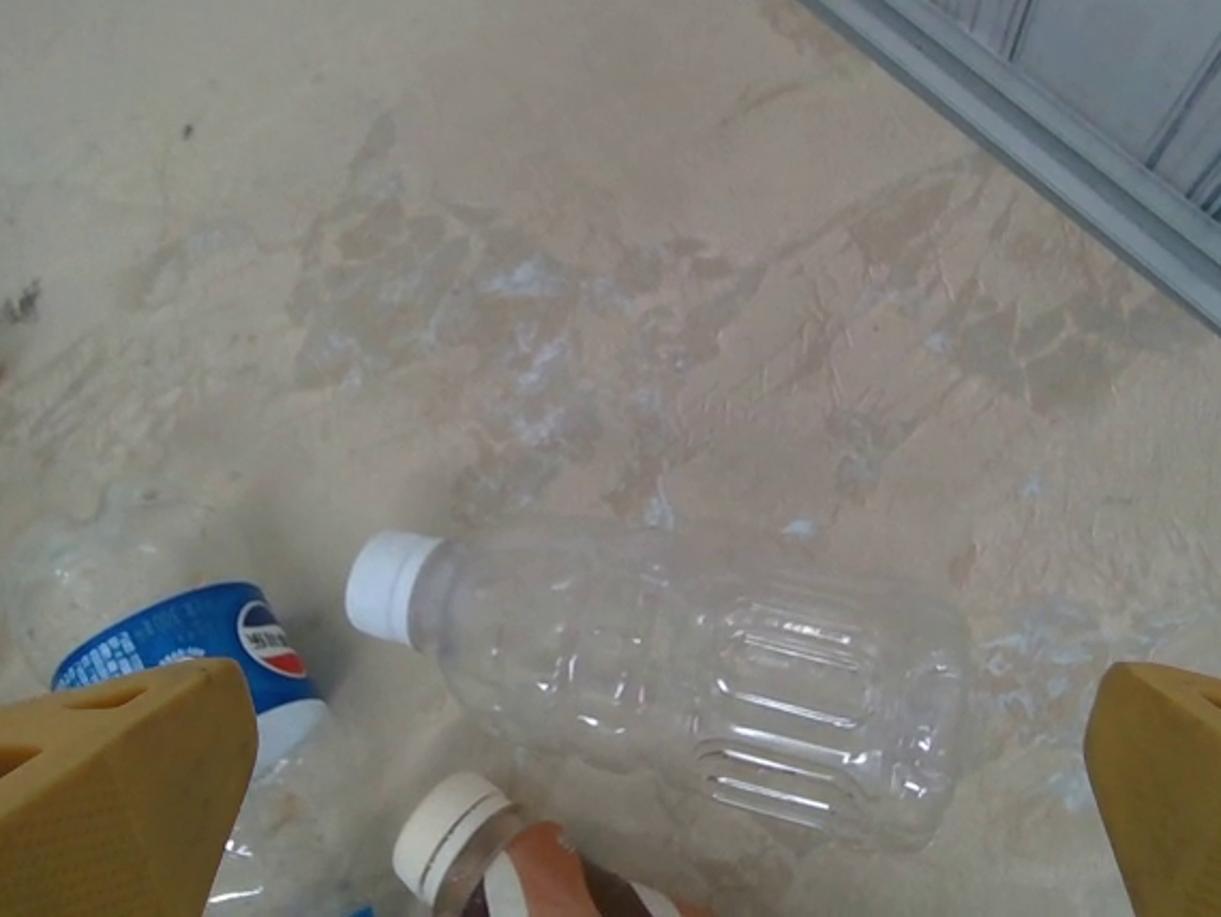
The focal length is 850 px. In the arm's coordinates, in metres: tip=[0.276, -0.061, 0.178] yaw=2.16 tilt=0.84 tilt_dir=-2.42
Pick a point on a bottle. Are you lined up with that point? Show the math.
Bottle: pixel (699, 658)
Going straight down, the gripper lands at: (741, 709)
Offset right in the picture ≈ -0.010 m
Offset up in the picture ≈ 0.012 m
Picture right, in the arm's axes = (cos(yaw), sin(yaw)) = (cos(2.16), sin(2.16)) = (-0.556, 0.831)
Picture up, in the arm's axes = (-sin(yaw), cos(yaw)) = (-0.831, -0.556)
Move = offset right * picture right + offset up * picture up = -0.010 * (-0.556, 0.831) + 0.012 * (-0.831, -0.556) = (-0.004, -0.015) m
Target = tip + move = (0.276, -0.061) + (-0.004, -0.015) = (0.272, -0.076) m
Length of the move = sqrt((-0.004)^2 + (-0.015)^2) = 0.016 m
Lined up (within 0.02 m)? 0.016 < 0.02, so yes
